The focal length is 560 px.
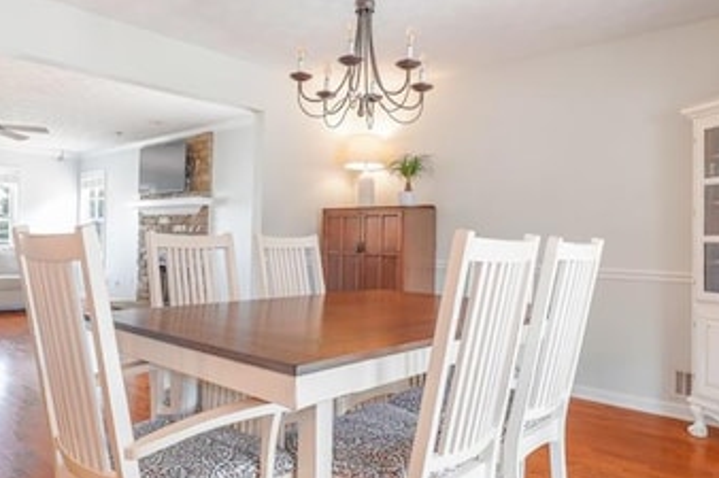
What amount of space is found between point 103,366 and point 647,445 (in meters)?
2.97

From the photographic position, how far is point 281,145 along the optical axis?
4469mm

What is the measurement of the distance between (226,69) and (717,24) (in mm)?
3072

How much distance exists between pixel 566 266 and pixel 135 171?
271 inches

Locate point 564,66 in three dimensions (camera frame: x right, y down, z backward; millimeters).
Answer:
(1377, -1196, -4093)

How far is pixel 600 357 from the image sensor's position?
402 centimetres

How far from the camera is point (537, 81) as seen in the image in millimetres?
4210

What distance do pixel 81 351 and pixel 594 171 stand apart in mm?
3602

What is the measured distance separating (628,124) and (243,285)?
331 cm

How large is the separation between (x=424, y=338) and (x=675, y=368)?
2680 mm

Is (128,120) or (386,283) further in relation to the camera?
(128,120)

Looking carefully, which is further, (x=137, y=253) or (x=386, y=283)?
(x=137, y=253)

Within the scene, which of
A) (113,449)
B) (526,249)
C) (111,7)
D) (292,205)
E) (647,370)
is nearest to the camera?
(113,449)

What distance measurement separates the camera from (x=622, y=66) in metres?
3.89

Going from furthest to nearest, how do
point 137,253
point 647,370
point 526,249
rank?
point 137,253 → point 647,370 → point 526,249

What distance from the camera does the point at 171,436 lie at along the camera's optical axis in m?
1.21

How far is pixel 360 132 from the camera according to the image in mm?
4994

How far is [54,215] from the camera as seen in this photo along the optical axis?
8.19 m

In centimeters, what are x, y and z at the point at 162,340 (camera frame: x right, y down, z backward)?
(-58, 30, -159)

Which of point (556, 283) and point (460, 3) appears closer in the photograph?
point (556, 283)

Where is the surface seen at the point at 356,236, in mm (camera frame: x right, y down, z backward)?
(-59, -23, -4587)

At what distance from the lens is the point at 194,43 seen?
12.2 ft

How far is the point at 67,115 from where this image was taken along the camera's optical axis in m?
5.78
